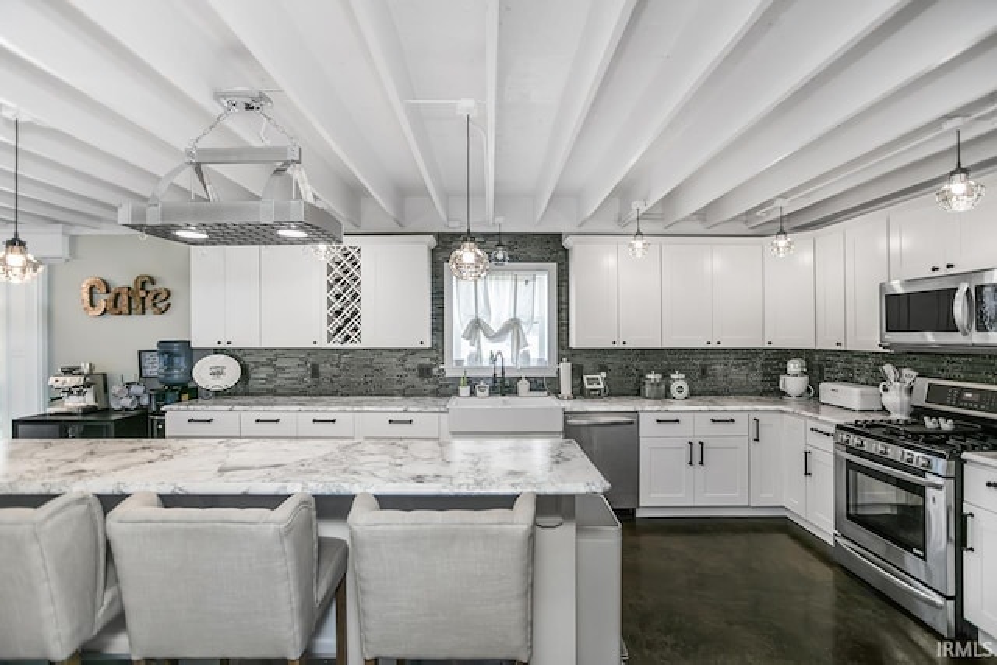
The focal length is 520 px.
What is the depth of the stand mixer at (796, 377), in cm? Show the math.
Edges: (796, 357), (796, 398)
Actual size ≈ 35.0 cm
Size in pixels = 398 - 357 = 41 px
Depth = focal length * actual size / size in pixels = 520 * 35.0 / 41 = 443.9 cm
